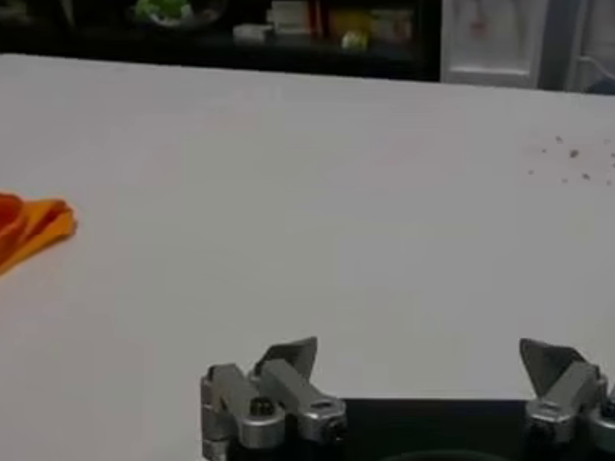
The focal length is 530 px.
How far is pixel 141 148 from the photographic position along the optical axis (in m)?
0.59

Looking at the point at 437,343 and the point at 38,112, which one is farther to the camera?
the point at 38,112

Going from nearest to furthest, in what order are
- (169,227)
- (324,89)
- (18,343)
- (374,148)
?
(18,343) < (169,227) < (374,148) < (324,89)

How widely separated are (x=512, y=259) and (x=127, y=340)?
27.1 centimetres

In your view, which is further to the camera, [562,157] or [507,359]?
[562,157]

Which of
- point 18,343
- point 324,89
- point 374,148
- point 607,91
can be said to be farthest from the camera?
point 607,91

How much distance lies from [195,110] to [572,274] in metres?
0.47

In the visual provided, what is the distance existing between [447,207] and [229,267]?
18.4 centimetres

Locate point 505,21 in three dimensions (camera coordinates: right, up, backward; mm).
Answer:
(570, 604, -1449)

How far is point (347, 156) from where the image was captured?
526 millimetres

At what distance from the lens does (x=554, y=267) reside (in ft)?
1.19

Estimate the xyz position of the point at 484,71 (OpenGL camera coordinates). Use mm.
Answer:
(540, 485, -1547)

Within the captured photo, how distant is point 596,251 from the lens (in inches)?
14.56

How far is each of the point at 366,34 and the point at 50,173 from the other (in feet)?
4.89

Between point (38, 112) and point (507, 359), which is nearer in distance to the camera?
point (507, 359)

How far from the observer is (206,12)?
2.02 m

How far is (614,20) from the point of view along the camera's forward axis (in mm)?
1619

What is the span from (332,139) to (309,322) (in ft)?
0.84

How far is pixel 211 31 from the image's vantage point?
2042 mm

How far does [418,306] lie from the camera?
35.3cm

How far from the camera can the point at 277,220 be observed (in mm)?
453

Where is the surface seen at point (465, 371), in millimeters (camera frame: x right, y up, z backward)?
(94, -84, -305)

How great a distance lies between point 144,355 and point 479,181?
304 mm
